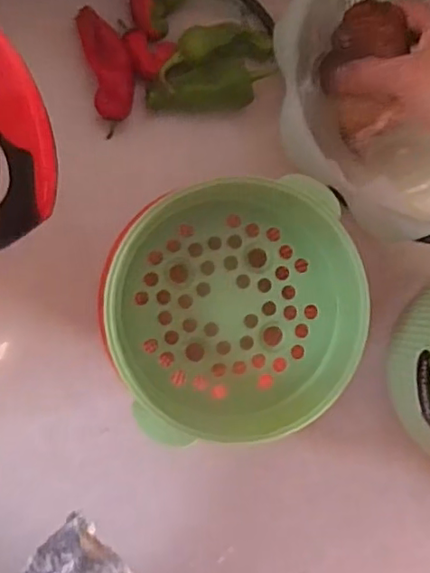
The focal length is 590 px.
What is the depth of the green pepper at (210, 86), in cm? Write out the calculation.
Opposite edges: (152, 82), (274, 73)
Physical size ≈ 9.8 cm
Size in pixels = sqrt((274 - 152)^2 + (82 - 73)^2) = 122 px
Distance from the camera = focal length * physical size / size in pixels = 590 * 9.8 / 122 = 47.4 cm
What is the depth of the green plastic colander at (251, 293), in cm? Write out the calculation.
Opposite edges: (99, 308), (370, 308)
Physical size ≈ 18.8 cm
Size in pixels = 370 - 99 = 271 px
Distance from the camera = focal length * physical size / size in pixels = 590 * 18.8 / 271 = 40.9 cm
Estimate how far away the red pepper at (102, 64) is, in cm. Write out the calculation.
Opposite edges: (84, 6), (113, 134)
Physical size ≈ 10.3 cm
Size in pixels = sqrt((113 - 84)^2 + (134 - 6)^2) = 131 px
Distance from the camera = focal length * physical size / size in pixels = 590 * 10.3 / 131 = 46.4 cm
